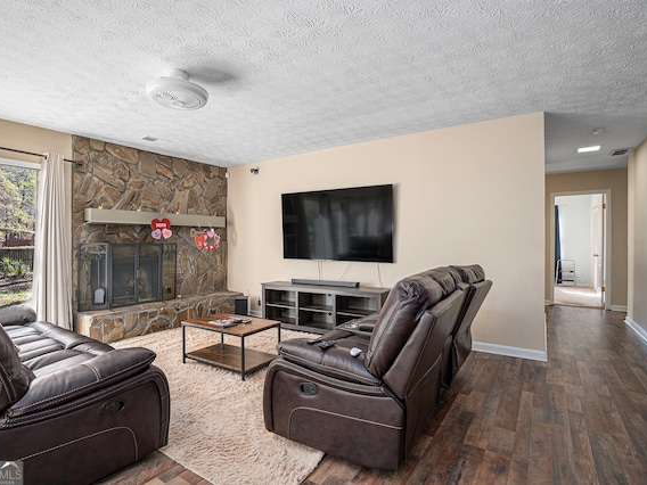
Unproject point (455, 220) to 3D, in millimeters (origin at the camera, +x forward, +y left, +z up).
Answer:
(4128, -1485, 252)

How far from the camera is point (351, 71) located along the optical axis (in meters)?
2.75

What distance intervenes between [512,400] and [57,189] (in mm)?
4956

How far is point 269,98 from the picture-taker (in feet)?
10.7

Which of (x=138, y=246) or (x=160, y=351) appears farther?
(x=138, y=246)

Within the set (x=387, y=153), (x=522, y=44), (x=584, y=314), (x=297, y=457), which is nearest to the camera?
(x=297, y=457)

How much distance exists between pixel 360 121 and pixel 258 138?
134 centimetres

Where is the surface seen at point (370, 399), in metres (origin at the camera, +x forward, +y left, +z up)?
(1.80, -0.23, -0.78)

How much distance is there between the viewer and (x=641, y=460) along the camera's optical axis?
201 centimetres

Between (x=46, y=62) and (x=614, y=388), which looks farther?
(x=614, y=388)

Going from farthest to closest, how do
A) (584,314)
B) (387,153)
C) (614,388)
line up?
(584,314) > (387,153) > (614,388)

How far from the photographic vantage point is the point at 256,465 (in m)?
1.92

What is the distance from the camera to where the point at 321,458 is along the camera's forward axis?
1971mm

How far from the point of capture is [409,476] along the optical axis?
72.6 inches

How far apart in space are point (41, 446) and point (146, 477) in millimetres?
527

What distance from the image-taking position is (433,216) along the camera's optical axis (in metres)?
4.27

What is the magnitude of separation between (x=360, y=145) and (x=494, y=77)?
83.3 inches

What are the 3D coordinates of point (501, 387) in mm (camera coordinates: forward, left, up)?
(2975, -1446, -1179)

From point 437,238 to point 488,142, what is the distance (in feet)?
3.78

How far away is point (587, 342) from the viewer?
433cm

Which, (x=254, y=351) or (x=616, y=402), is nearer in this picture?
(x=616, y=402)

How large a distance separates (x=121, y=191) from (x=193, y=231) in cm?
119

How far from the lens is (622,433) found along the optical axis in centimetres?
229
